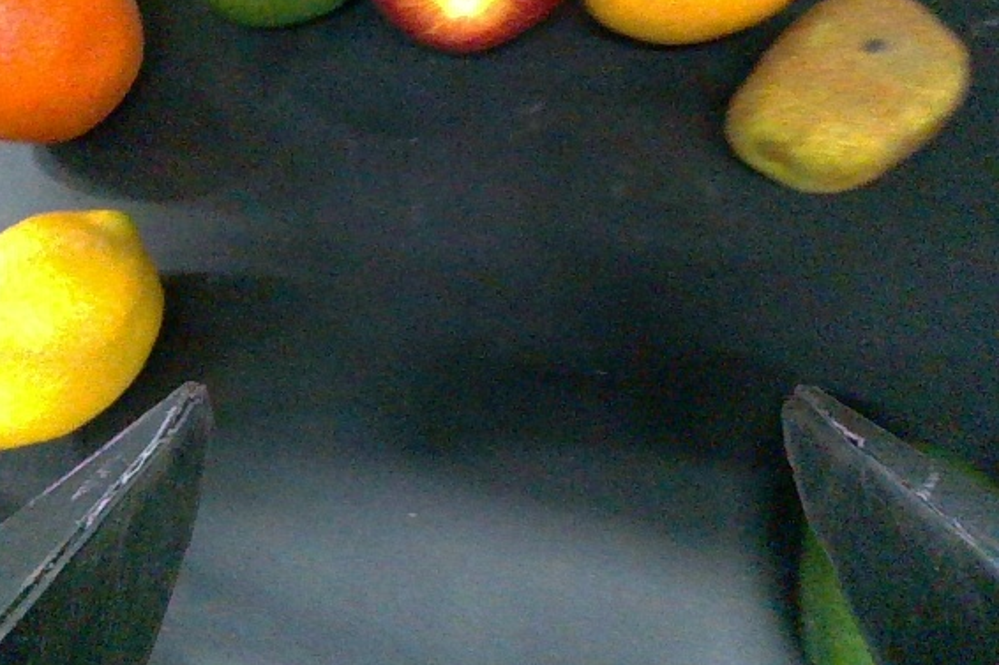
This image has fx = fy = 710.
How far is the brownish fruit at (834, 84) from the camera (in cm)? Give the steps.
True span ≈ 5.2 cm
Edge pixels: (782, 36), (909, 153)
Apparent span = √((909 - 782)² + (153 - 36)²) = 173 px
Distance = focal length · true span / apparent span = 710 · 5.2 / 173 = 21.3 cm
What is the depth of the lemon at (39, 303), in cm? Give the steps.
True span ≈ 7.2 cm
Edge pixels: (35, 216), (46, 442)
Apparent span = √((46 - 35)² + (442 - 216)²) = 226 px
Distance = focal length · true span / apparent span = 710 · 7.2 / 226 = 22.6 cm
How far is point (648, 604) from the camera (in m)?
0.199
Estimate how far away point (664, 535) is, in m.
0.204
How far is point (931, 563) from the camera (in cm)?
7.5
